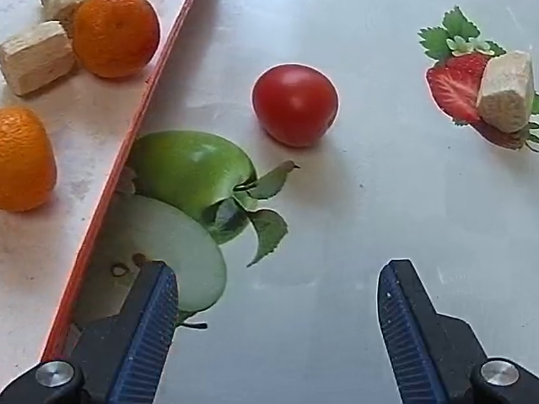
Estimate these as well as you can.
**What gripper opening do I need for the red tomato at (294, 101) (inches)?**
Maybe 1.3 inches.

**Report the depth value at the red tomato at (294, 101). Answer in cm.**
About 19.5 centimeters.

